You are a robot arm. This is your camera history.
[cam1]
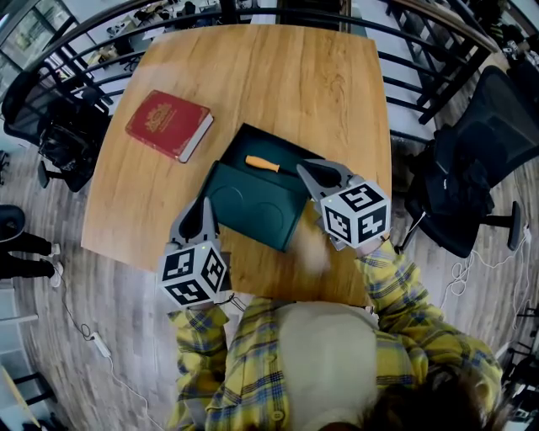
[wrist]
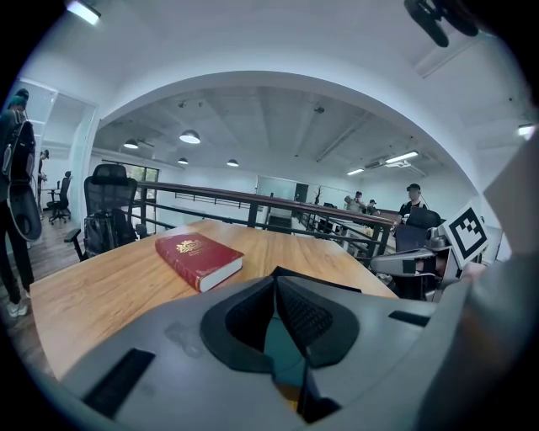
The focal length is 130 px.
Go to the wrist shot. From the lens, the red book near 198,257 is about 0.3 m away.
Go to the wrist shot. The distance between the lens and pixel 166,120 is 2.9 m.
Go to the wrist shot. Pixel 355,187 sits 5.8 m from the camera.
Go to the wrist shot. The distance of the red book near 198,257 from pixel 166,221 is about 6.1 m.
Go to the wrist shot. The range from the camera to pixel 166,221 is 4.6 m.
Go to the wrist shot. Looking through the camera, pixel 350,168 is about 5.5 m away.
